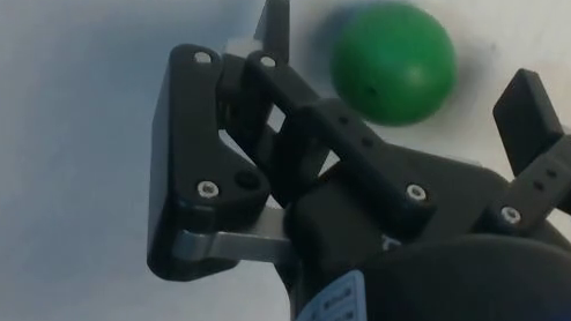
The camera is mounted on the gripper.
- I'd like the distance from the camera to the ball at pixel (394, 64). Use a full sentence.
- The ball at pixel (394, 64) is at a depth of 0.233 meters.
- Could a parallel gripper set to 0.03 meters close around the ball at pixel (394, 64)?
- No
